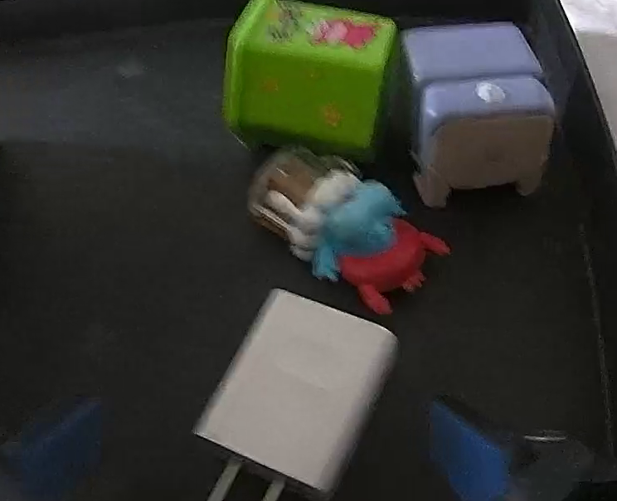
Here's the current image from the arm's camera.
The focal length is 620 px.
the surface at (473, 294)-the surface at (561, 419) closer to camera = The surface at (561, 419).
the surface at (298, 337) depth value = 148 millimeters.
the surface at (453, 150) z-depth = 174 millimeters.
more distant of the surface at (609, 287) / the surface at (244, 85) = The surface at (244, 85).
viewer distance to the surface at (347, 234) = 169 millimeters.
